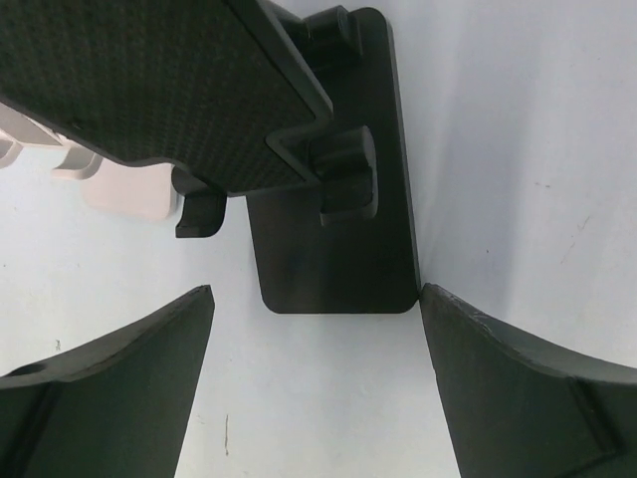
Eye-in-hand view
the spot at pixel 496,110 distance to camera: 13.2 cm.
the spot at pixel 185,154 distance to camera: 10.4 cm.
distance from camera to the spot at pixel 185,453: 22.3 cm.
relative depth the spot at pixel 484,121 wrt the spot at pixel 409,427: -2.9 cm.
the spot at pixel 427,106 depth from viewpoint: 14.1 cm.
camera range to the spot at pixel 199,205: 13.0 cm.
